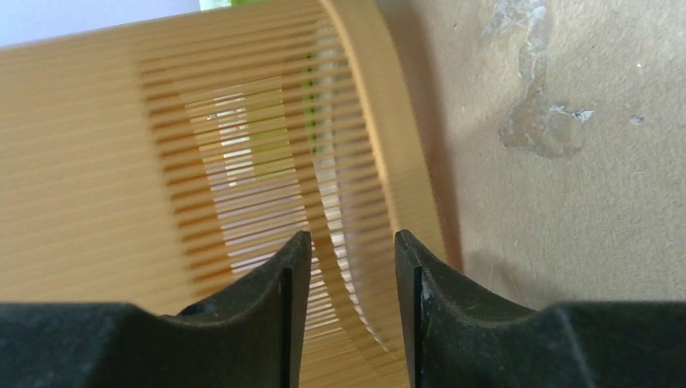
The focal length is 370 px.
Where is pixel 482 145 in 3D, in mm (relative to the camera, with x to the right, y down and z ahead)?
(52, -18, 136)

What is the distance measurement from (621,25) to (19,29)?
35.10 inches

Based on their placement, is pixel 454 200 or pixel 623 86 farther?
pixel 454 200

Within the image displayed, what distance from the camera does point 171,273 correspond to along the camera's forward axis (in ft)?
0.50

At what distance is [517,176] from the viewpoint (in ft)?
0.39

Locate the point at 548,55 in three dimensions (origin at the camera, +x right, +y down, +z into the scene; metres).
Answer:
(0.057, -0.039, 0.101)

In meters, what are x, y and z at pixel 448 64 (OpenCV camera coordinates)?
(0.043, -0.053, 0.151)

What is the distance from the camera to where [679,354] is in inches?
1.19

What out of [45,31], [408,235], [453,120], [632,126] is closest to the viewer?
[632,126]

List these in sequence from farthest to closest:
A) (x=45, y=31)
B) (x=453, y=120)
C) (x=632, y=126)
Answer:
(x=45, y=31)
(x=453, y=120)
(x=632, y=126)

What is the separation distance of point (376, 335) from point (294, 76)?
11.9 cm

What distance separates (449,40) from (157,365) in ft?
0.48

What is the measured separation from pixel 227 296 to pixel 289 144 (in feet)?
0.29

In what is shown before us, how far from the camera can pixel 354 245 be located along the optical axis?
159mm

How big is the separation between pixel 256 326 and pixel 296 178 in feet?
0.32

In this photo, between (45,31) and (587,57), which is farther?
(45,31)

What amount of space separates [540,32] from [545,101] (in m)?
0.02

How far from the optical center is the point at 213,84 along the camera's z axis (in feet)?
0.52

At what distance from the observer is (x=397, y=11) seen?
190 millimetres

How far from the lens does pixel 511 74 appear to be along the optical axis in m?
0.12

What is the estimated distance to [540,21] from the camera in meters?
0.10

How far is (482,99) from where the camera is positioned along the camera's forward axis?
13.2 cm

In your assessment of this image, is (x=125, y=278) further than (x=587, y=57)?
Yes
